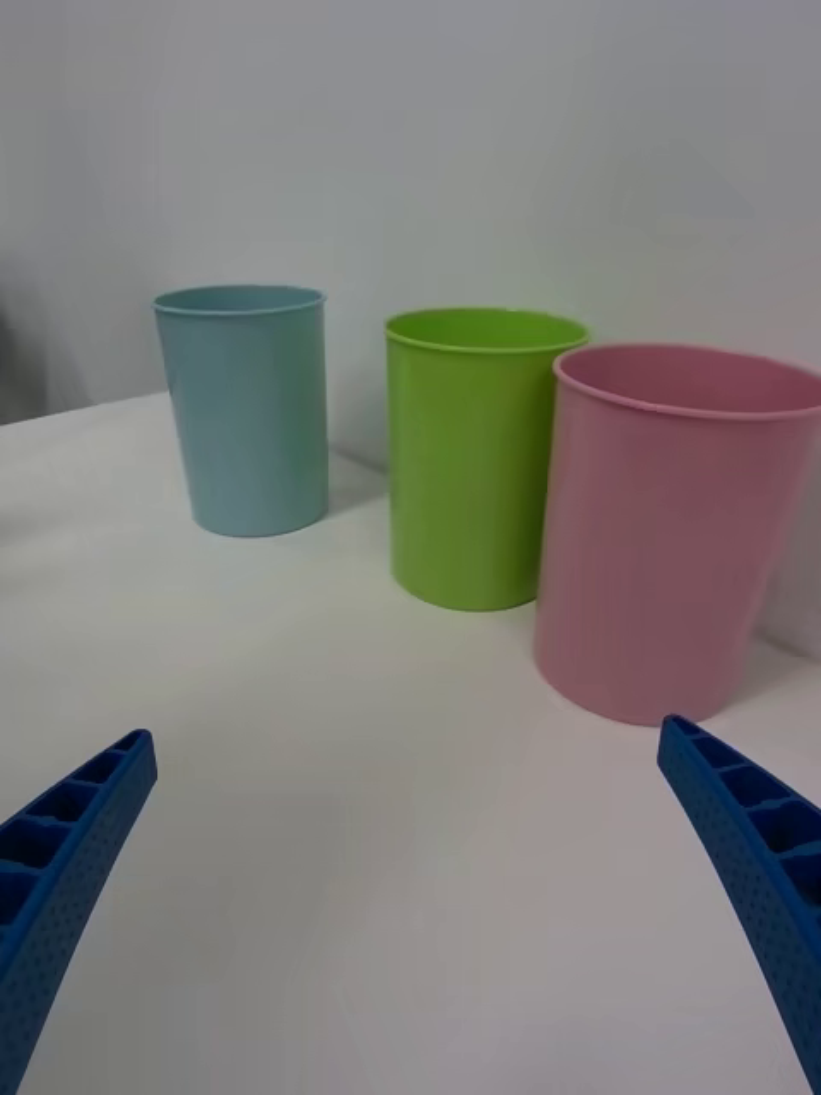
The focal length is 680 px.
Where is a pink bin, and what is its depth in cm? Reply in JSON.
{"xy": [667, 507], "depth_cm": 37.7}
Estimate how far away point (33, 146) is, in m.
1.209
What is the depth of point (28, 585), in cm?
60.3
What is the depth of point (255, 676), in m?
0.500
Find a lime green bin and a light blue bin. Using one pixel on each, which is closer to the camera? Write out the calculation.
Lime green bin: pixel (471, 416), depth: about 48.6 cm
Light blue bin: pixel (247, 389), depth: about 60.9 cm
Compare the depths: 48.6 < 60.9
Answer: lime green bin
